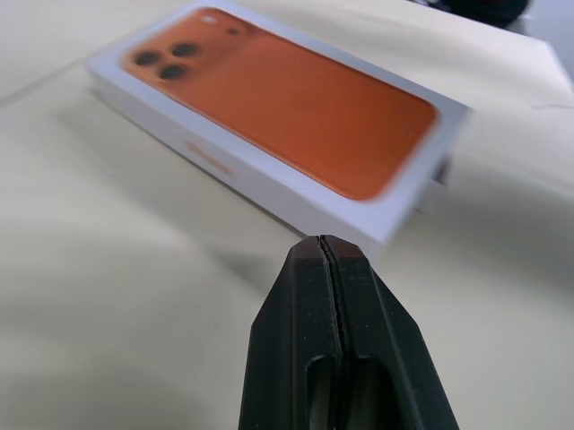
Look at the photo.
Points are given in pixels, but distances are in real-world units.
<question>Give an estimate of the distance between the spot at pixel (389, 81) and the spot at pixel (350, 284). Reply in plain English.</question>
<answer>It's about 14 cm.</answer>
<question>Tell which is farther away: the spot at pixel (138, 67) or the spot at pixel (350, 284). Reply in plain English.</question>
<answer>The spot at pixel (138, 67) is farther.</answer>
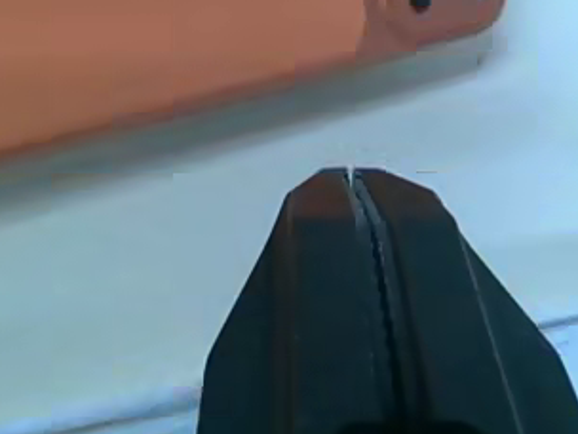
<question>Give an estimate of the distance between the spot at pixel (381, 383) and the spot at pixel (436, 238). Reply in plain English.</question>
<answer>It's about 2 cm.</answer>
<question>Tell which is farther away: the spot at pixel (348, 16) or the spot at pixel (436, 238). Reply in plain English.</question>
<answer>The spot at pixel (348, 16) is farther.</answer>
